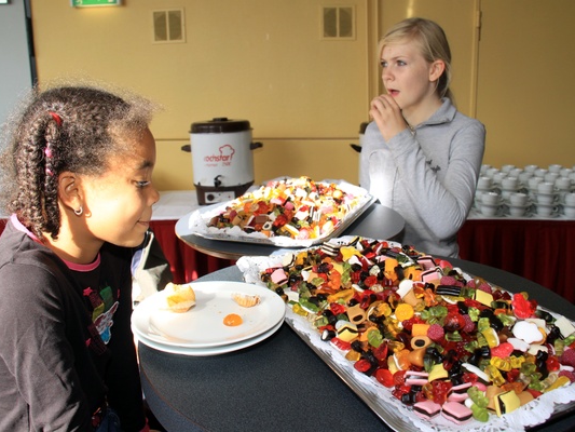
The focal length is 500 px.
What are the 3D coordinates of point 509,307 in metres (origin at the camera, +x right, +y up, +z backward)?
(0.42, -0.17, -0.95)

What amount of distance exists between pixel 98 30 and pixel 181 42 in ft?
1.82

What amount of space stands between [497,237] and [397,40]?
4.11ft

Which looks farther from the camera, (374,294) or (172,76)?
(172,76)

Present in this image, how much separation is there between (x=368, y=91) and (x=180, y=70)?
1269mm

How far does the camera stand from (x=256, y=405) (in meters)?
0.76

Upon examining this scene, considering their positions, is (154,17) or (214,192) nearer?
(214,192)

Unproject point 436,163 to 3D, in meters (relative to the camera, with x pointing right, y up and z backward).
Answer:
(0.56, 0.20, -1.91)

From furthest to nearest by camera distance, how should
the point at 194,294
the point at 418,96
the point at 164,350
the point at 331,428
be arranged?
the point at 418,96
the point at 194,294
the point at 164,350
the point at 331,428

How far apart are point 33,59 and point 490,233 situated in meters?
3.06

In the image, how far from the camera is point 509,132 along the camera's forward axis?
3.46m

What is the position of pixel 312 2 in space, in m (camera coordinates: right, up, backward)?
(0.16, 1.39, -3.29)

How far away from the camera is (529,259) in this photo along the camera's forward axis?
2.60 m

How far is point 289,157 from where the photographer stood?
351 centimetres

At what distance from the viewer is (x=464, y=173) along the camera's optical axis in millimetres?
1776

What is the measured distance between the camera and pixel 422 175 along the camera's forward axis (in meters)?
1.68

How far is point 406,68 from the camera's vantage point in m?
1.86

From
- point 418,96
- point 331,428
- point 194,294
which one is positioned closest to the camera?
point 331,428

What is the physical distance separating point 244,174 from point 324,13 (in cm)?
130

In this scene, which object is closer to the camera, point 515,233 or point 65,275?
point 65,275

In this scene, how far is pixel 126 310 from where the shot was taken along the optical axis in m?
1.33

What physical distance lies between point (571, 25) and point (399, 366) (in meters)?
3.37

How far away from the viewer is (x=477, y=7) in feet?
10.8
